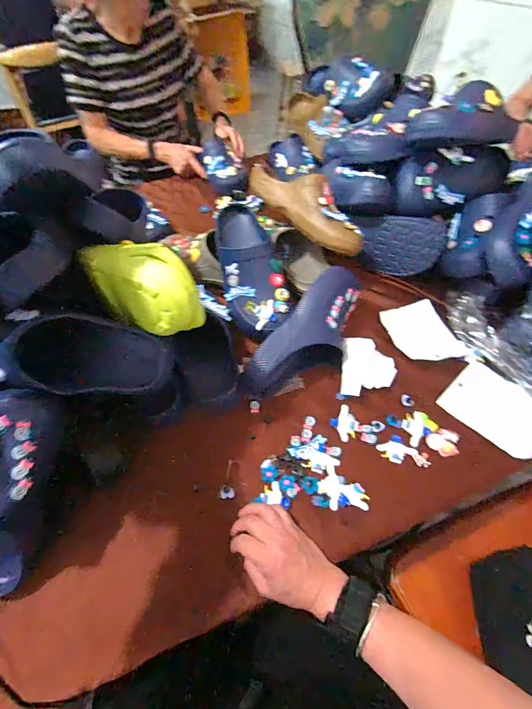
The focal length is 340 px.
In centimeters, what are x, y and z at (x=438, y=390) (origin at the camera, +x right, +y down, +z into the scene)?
(29.8, 6.2, 58.8)

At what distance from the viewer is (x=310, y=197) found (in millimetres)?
669

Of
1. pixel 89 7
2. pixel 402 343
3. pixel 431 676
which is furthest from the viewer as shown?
pixel 89 7

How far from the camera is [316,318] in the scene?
0.570m

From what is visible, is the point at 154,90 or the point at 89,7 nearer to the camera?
the point at 89,7

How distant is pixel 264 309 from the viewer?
0.631 meters

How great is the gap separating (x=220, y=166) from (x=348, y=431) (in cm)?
84.9

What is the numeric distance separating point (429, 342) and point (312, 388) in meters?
0.240

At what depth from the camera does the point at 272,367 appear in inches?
21.58

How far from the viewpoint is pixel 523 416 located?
0.541 meters

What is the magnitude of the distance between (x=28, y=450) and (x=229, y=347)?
318 millimetres

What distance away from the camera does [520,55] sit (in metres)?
1.766

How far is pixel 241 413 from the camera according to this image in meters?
0.577

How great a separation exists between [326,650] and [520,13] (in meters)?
2.679

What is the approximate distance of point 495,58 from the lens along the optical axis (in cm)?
183.9

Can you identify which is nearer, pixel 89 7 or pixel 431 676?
pixel 431 676

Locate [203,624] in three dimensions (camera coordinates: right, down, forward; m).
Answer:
(-0.080, 0.344, 0.433)

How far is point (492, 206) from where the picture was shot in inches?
25.32

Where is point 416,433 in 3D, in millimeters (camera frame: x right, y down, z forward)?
(240, 127, 543)

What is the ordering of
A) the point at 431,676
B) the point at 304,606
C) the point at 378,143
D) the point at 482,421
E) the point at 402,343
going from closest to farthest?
1. the point at 431,676
2. the point at 304,606
3. the point at 482,421
4. the point at 402,343
5. the point at 378,143

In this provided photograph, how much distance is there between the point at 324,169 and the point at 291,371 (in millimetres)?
499

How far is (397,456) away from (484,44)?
8.060ft

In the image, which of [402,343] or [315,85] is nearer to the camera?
[402,343]
